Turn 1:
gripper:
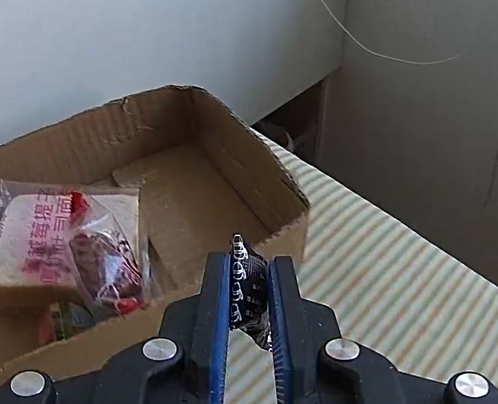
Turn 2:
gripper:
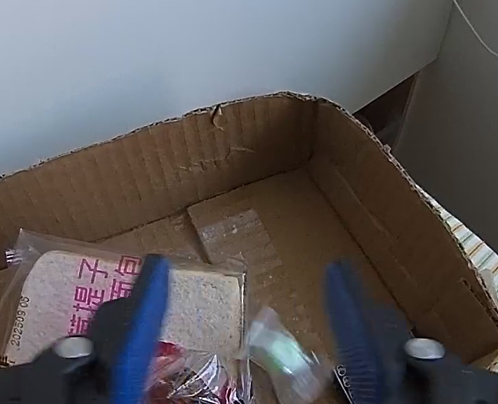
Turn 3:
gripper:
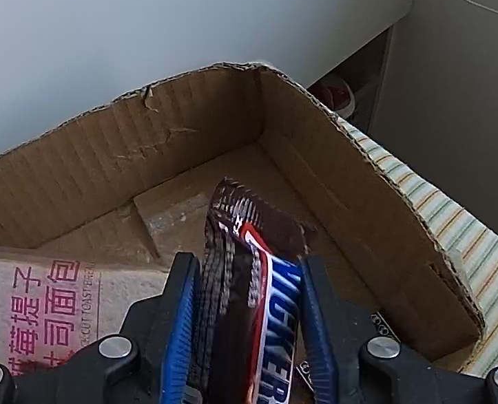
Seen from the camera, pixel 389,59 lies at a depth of 0.602 m.
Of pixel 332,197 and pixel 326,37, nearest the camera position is pixel 332,197.
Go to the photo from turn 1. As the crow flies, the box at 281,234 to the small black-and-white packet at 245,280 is 0.113 m.
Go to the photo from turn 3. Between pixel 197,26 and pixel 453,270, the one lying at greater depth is pixel 197,26.
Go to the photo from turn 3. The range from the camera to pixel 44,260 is 0.159 m.
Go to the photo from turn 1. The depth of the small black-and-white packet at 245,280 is 0.116 m.
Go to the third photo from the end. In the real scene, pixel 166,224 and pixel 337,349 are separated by 0.241 m, point to point.
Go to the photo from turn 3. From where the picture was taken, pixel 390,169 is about 0.229 m away.
